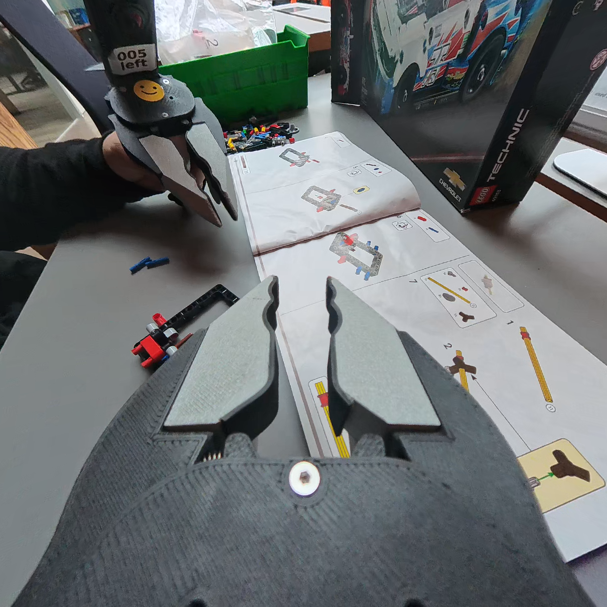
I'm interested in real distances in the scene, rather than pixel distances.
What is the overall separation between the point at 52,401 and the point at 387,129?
1.734ft

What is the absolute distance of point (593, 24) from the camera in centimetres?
16.7

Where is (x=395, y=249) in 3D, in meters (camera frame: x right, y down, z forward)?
(0.089, -0.052, 0.247)

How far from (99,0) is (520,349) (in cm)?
37.4

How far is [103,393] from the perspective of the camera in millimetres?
195

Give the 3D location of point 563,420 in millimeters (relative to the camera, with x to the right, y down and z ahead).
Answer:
(151, 68, 148)

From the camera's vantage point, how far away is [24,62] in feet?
12.195

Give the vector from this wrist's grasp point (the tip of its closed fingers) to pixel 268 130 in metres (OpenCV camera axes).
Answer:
(-0.064, -0.305, 0.315)

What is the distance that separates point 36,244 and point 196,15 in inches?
20.47

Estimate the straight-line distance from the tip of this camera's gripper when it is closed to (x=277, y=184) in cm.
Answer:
25.6

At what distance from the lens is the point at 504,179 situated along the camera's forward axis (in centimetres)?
24.8

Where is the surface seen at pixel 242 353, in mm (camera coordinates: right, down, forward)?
(-20, 16, 84)

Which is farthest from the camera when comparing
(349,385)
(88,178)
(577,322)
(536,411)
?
(88,178)

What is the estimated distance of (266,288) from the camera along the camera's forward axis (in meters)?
0.120

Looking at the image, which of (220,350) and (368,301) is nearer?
(220,350)

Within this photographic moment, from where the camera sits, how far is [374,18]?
385 millimetres

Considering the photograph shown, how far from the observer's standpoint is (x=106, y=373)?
0.674 ft

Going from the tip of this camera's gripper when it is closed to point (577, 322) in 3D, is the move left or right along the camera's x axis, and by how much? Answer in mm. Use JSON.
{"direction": "right", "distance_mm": 201}

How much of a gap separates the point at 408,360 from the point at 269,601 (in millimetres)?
65

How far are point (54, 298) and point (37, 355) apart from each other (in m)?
0.071

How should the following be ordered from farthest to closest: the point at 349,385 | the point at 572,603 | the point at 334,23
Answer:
1. the point at 334,23
2. the point at 349,385
3. the point at 572,603

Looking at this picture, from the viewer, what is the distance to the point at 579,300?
0.646ft

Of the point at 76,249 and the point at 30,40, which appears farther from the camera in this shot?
the point at 30,40

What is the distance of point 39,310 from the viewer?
258mm

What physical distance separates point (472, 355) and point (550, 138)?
211 millimetres

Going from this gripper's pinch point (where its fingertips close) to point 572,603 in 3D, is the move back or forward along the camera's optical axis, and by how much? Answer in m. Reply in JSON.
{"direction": "back", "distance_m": 0.114}
